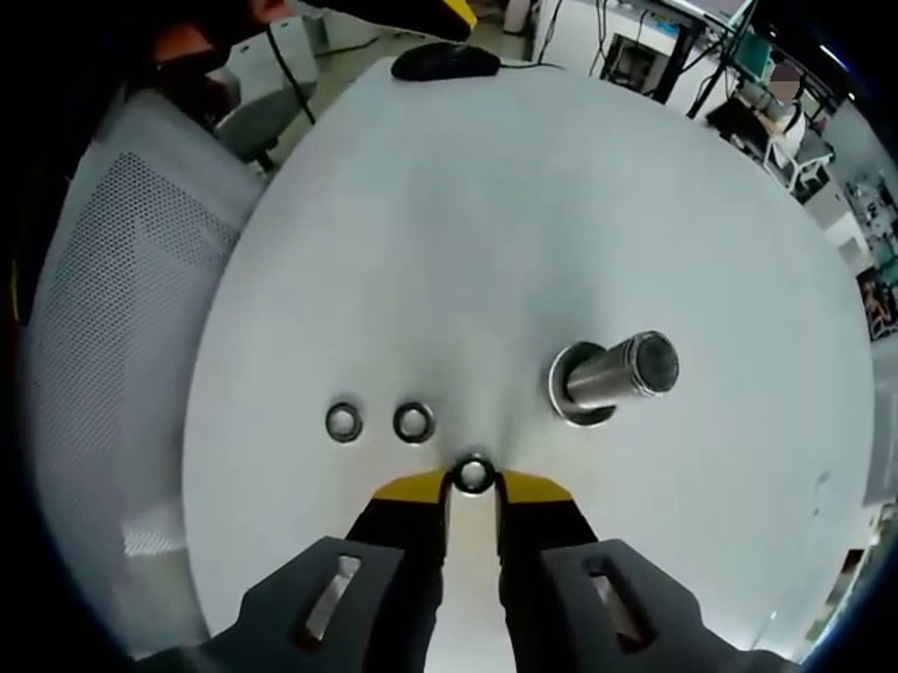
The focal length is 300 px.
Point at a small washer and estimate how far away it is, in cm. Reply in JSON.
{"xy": [413, 419], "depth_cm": 13.0}
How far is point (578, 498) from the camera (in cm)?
11.9
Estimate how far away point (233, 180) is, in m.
0.150
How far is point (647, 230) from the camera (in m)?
0.159
